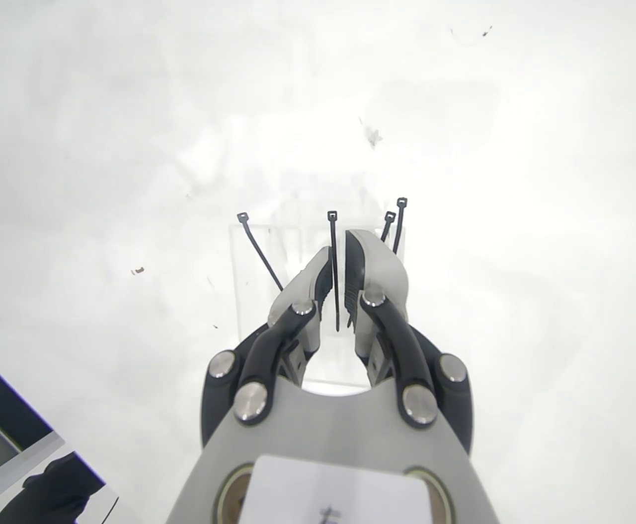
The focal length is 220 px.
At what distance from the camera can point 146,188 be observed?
0.539 ft

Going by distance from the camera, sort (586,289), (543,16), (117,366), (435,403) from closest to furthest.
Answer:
(435,403) → (543,16) → (586,289) → (117,366)

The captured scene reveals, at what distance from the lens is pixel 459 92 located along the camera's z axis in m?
0.132

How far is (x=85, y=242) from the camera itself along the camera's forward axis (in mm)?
178

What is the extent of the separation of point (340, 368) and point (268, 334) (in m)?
0.119

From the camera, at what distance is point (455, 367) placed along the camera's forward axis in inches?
2.71

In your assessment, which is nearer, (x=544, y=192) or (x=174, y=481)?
(x=544, y=192)

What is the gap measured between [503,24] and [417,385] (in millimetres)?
188

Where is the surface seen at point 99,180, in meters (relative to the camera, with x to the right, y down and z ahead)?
(-0.180, -0.049, 0.167)

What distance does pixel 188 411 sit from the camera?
19.6cm

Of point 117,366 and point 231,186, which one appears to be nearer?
point 231,186

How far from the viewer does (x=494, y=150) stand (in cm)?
13.5

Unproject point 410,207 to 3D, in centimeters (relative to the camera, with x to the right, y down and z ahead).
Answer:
(4.8, -2.5, 14.6)

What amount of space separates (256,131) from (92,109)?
123 mm

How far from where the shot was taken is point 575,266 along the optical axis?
0.140 meters

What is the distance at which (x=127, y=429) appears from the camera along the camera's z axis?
0.207 meters

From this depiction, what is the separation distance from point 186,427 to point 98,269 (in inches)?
6.20

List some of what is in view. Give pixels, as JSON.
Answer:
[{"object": "small clear plate", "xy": [248, 307]}]
